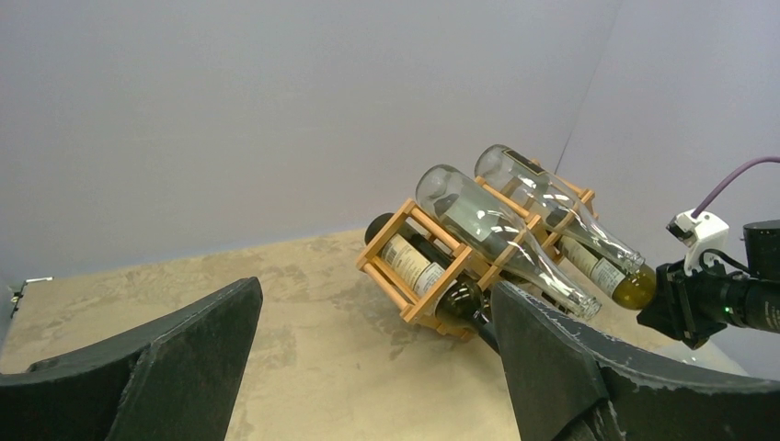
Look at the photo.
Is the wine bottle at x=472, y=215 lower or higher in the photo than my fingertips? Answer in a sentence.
The wine bottle at x=472, y=215 is higher in the photo.
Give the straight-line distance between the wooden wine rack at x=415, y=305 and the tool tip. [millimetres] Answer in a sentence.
I estimate 372 millimetres.
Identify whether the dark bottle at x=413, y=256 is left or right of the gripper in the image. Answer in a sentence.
Pretty sure it's right.
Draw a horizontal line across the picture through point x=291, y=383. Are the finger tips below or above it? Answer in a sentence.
In the picture, the finger tips are above point x=291, y=383.
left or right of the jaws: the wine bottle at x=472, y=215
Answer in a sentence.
I'm going with right.
